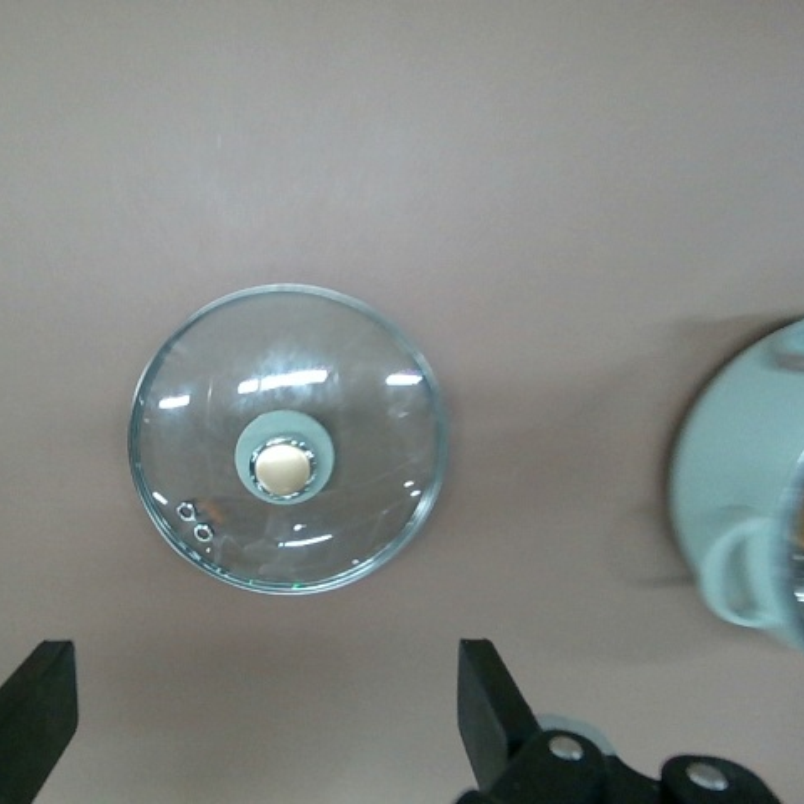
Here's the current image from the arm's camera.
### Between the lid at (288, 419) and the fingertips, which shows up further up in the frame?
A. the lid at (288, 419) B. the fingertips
A

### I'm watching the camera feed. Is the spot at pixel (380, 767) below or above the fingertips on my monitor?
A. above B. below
B

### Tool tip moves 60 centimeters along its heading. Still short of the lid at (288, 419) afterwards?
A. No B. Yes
A

